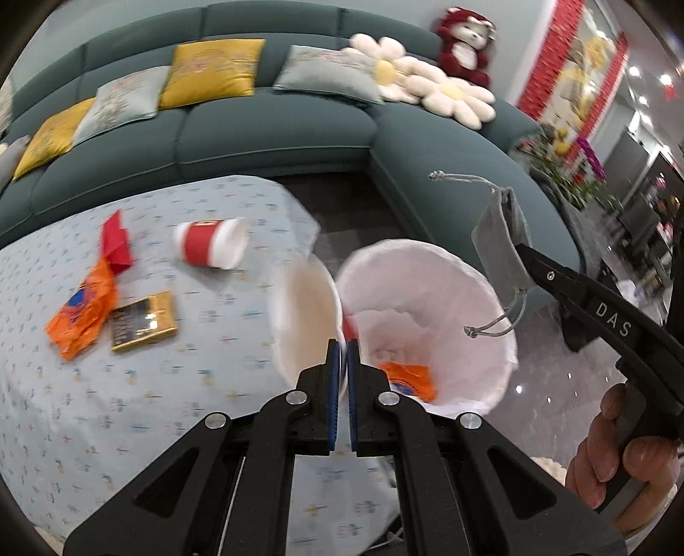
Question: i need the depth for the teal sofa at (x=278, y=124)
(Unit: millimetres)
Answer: 726 mm

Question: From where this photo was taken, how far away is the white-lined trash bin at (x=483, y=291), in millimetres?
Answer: 346 mm

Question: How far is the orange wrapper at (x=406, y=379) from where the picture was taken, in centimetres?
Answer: 41.8 cm

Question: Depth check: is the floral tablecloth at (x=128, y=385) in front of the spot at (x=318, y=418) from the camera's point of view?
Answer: no

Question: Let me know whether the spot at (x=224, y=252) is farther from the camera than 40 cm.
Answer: no

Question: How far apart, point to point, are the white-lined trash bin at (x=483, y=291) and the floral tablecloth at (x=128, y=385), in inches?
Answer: 18.5 in

